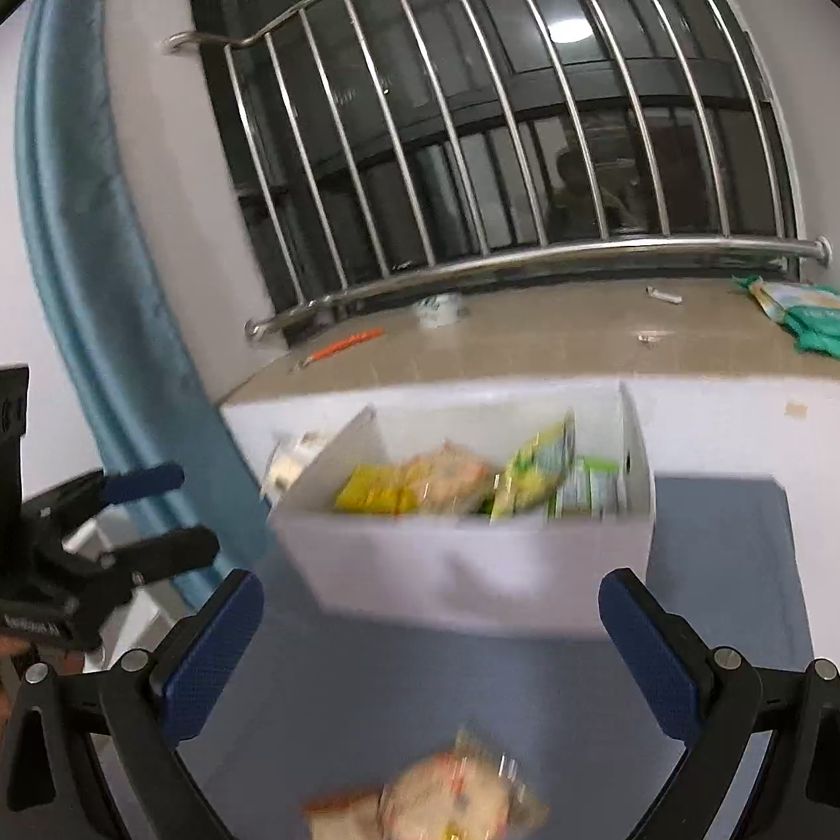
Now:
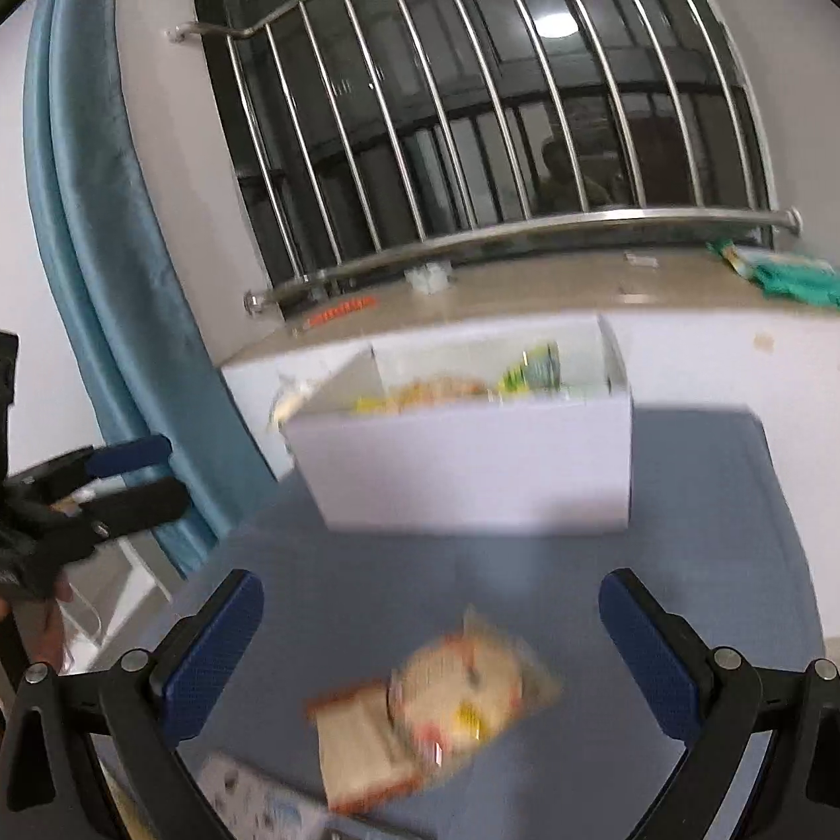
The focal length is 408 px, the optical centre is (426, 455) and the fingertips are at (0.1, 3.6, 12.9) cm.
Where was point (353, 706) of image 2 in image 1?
[345, 815]
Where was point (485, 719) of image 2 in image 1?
out of view
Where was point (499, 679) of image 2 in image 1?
[487, 803]
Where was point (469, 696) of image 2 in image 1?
[456, 818]
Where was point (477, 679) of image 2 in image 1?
[464, 802]
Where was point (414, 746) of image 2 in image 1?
out of view
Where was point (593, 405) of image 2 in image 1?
[609, 528]
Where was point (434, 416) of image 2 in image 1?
[433, 529]
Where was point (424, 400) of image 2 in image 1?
[426, 484]
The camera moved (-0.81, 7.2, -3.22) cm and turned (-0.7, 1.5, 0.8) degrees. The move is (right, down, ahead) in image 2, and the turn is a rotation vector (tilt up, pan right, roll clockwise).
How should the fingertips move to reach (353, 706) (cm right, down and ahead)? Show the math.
In image 1: (345, 815)
Lens distortion: too large to triangulate
Depth by eye ~ 21.3 cm
Right of the camera ~ -4.5 cm
Down from the camera ~ 15.5 cm
Offset = (right, down, depth) - fingertips = (-4.5, 15.5, 21.3) - (0.1, 3.6, 12.9) = (-4.6, 11.9, 8.4) cm
If I closed now, would that point be between the fingertips? no
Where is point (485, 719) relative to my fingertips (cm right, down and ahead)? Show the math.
In image 1: out of view, so can't triangulate
Depth by eye ~ 18.5 cm
Right of the camera ~ 3.2 cm
Down from the camera ~ 14.3 cm
Offset = (right, down, depth) - fingertips = (3.2, 14.3, 18.5) - (0.1, 3.6, 12.9) = (3.1, 10.7, 5.6) cm
If I closed now, would that point be between the fingertips? no
